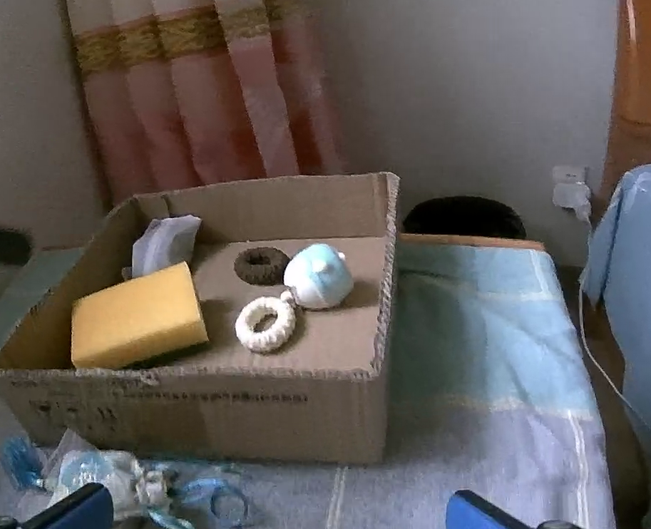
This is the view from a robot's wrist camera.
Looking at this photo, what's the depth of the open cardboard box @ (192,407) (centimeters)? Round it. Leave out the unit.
28
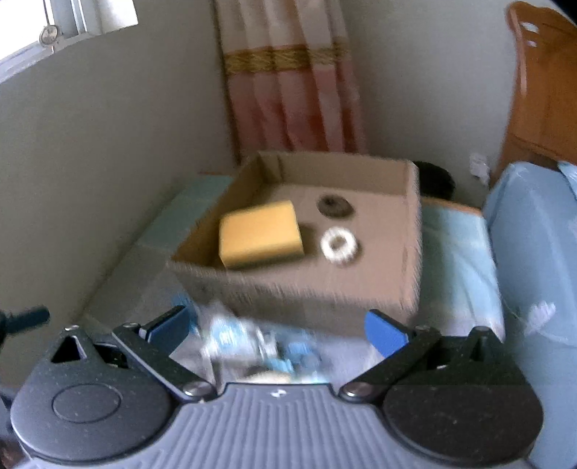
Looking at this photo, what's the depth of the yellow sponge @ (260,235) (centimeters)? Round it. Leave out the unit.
33
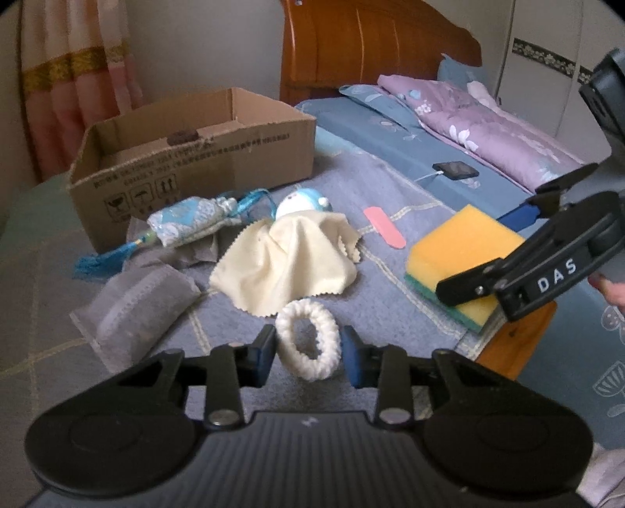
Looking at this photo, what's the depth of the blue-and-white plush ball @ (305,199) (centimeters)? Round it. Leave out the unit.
23
